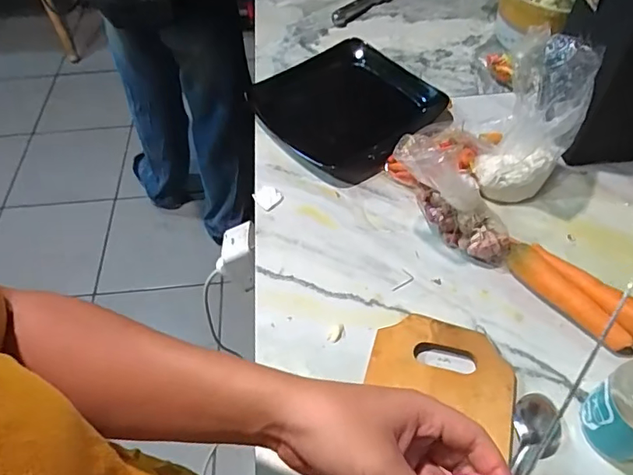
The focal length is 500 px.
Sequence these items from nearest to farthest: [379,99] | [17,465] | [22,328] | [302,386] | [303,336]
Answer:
[17,465] → [302,386] → [22,328] → [303,336] → [379,99]

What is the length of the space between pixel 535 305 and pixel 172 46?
92.0 centimetres

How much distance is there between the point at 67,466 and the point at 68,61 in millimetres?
2530

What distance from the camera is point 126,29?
1.059 metres

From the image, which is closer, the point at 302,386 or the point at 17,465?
the point at 17,465

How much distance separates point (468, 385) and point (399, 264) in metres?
0.153

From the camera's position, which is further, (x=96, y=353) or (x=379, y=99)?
(x=379, y=99)

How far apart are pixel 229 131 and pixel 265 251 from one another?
93.6 cm

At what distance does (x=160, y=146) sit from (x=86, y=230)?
0.572m

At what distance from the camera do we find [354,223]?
0.598 meters

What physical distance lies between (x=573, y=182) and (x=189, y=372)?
0.523 meters

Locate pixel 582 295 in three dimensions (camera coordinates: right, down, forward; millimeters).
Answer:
(266, 58, 494)

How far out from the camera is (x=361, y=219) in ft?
1.971

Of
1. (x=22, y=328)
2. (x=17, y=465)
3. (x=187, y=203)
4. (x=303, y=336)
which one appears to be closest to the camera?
(x=17, y=465)

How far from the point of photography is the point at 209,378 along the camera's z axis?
1.029 feet

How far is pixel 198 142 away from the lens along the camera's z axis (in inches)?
59.43

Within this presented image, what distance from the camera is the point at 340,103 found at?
71.5 cm

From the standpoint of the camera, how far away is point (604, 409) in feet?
1.348

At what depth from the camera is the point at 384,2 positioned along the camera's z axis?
88.8cm

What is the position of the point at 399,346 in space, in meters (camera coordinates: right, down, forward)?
(0.081, 0.108, 0.491)

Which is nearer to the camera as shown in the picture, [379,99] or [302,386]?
[302,386]

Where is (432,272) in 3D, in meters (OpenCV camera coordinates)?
(0.128, 0.038, 0.548)

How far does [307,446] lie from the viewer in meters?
0.287
